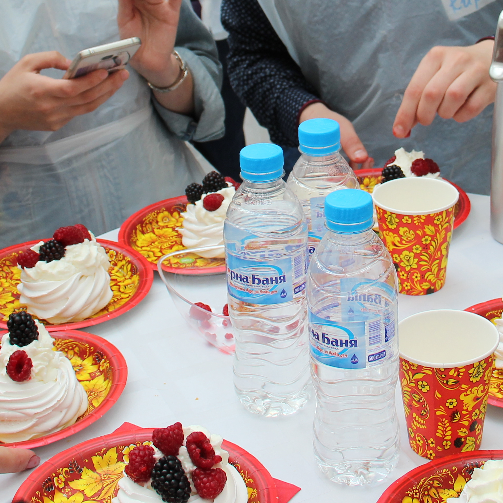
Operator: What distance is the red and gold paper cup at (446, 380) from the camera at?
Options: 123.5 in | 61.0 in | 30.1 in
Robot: 30.1 in
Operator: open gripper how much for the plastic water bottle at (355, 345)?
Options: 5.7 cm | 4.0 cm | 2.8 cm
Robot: 5.7 cm
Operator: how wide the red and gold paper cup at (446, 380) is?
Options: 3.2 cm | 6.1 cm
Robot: 6.1 cm
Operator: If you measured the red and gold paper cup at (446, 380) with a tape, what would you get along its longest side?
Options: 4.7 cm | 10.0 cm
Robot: 10.0 cm
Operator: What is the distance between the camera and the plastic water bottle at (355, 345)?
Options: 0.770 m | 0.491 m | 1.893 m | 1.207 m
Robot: 0.770 m
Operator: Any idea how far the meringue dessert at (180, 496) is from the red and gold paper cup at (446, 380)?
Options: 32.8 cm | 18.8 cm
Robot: 18.8 cm
